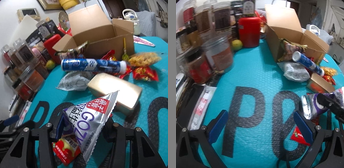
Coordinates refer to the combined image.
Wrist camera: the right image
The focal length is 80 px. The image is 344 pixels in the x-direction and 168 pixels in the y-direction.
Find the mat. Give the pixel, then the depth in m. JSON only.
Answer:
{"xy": [255, 72], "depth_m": 0.243}

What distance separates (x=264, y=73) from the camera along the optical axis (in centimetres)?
24.3

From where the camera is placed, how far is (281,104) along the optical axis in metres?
0.177

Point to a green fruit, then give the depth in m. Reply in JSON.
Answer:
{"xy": [237, 44], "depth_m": 0.310}

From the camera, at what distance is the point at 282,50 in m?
0.236

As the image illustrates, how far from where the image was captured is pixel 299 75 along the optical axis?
188 millimetres

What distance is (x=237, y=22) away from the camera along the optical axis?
0.975ft

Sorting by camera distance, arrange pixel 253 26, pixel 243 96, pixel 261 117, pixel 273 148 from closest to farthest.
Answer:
pixel 273 148 → pixel 261 117 → pixel 243 96 → pixel 253 26

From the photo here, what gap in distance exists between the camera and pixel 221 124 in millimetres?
82

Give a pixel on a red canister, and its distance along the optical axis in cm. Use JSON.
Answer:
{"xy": [250, 32], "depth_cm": 29.2}

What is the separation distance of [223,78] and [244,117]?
140mm

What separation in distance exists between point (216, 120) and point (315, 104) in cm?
16.2

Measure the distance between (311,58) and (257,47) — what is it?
25.5cm

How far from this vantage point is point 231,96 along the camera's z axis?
0.185 m

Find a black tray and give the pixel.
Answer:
(189, 102)

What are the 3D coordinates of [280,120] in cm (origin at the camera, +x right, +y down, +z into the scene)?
(4.4, 7.7, 15.2)

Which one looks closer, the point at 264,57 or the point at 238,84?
the point at 238,84

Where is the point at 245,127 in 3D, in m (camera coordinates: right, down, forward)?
(-0.029, 0.086, 0.138)

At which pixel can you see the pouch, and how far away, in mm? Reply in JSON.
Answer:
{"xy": [310, 106], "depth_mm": 125}

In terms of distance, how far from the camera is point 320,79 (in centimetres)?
18.8

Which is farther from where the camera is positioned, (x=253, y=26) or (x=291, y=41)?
(x=291, y=41)

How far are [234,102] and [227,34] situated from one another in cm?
22.1
